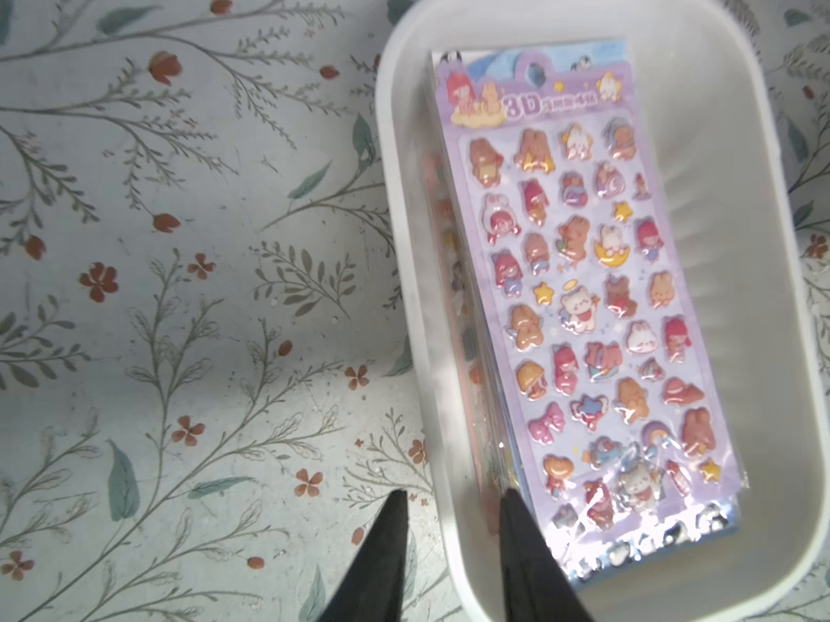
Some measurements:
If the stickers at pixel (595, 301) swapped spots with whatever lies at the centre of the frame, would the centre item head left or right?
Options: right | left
right
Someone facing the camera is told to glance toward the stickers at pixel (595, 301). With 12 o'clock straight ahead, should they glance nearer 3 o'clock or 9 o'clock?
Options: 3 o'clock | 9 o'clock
9 o'clock
